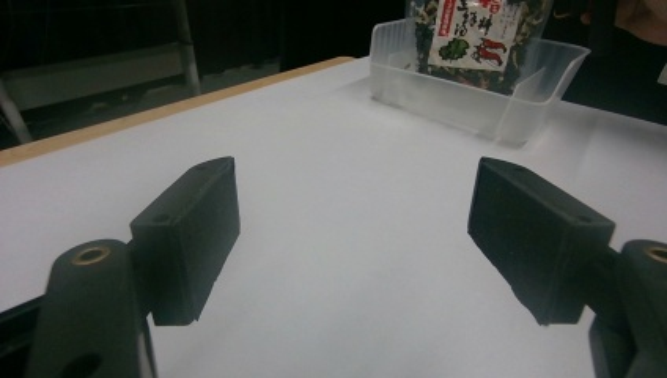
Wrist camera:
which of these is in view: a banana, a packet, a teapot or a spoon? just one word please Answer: packet
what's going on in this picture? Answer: a gripper with two dark jaws is over a white surface, with a clear plastic container holding a food packet toward the back.
Straight-line distance, the surface at (368, 18) to the tub at (479, 93) in meters? Answer in JSON. Answer: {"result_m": 0.992}
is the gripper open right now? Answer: yes, its two jaws are spread apart with nothing between them.
